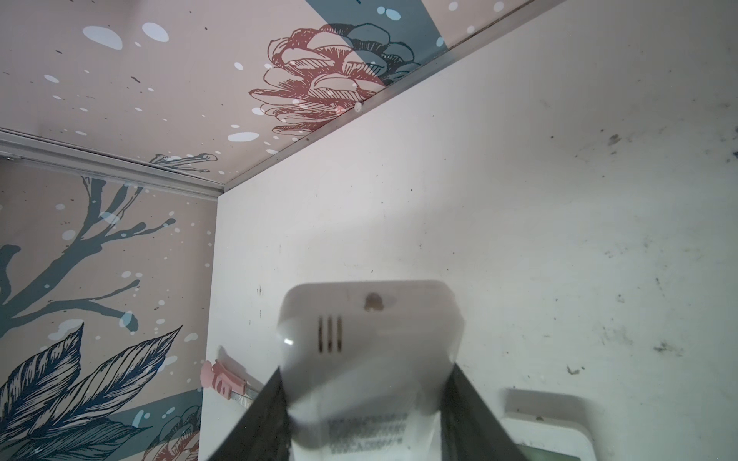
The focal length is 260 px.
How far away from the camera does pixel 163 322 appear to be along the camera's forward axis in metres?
0.588

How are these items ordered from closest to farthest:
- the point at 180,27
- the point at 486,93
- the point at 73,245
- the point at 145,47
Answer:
the point at 486,93 < the point at 180,27 < the point at 145,47 < the point at 73,245

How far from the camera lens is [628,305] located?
164 mm

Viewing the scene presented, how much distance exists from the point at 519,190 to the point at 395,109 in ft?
0.547

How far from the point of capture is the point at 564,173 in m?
0.193

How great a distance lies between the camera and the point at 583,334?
17.6cm

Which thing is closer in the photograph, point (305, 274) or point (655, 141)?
point (655, 141)

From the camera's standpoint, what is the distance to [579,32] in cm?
19.7

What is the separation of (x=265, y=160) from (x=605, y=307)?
56.4 centimetres

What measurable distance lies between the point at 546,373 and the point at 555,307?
4.5 centimetres

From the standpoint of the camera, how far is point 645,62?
17.2cm

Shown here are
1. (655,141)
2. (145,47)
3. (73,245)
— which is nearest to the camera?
(655,141)

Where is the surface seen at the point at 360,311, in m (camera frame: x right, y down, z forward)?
(-0.002, 0.022, 0.071)

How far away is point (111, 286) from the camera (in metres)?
0.533

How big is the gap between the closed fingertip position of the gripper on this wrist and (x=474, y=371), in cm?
16.6

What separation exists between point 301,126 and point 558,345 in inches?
16.99

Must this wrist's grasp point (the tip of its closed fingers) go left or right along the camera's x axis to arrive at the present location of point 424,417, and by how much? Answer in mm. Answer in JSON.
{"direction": "right", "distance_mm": 19}

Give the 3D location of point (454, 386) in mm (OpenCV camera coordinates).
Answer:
(27, 46, 79)

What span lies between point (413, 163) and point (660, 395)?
0.238 meters

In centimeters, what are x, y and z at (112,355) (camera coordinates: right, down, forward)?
(-51.6, 24.3, 52.2)

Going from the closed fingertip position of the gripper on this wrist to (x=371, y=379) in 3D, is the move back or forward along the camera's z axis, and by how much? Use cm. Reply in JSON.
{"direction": "back", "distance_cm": 1.9}

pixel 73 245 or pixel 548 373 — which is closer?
pixel 548 373

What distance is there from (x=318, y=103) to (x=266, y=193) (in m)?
0.191

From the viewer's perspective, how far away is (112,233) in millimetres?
542

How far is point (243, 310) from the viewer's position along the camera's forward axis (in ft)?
1.619

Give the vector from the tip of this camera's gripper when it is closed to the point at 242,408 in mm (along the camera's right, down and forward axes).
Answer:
(-218, 248, 360)

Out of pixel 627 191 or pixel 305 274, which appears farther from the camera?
pixel 305 274
